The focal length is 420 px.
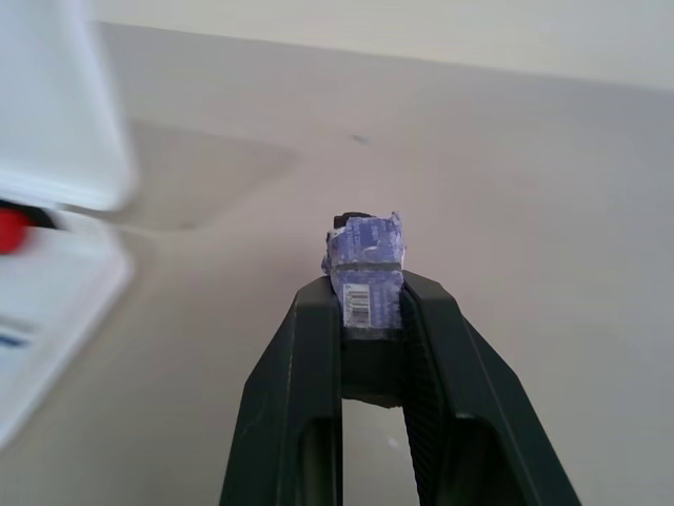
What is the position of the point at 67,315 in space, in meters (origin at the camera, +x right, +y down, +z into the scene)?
(-0.092, 0.022, 0.143)

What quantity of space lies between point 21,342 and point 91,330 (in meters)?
0.021

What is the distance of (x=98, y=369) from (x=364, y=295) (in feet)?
0.346

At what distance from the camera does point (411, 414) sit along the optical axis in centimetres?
7.3

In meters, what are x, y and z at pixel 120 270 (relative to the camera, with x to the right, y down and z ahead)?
(-0.079, 0.007, 0.156)

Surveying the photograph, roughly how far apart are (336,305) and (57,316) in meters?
0.117

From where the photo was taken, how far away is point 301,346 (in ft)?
0.221

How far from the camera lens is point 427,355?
0.065m

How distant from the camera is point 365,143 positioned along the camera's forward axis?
8.81 inches

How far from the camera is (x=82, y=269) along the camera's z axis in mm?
158

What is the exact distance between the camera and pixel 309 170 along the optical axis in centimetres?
20.8

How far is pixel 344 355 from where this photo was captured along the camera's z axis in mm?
76

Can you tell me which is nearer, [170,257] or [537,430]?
[537,430]

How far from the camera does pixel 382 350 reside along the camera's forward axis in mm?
77

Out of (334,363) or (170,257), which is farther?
(170,257)

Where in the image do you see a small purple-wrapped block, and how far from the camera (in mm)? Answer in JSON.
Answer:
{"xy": [365, 270], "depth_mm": 82}

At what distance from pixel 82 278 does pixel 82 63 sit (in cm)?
7.6

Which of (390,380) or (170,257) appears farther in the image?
(170,257)
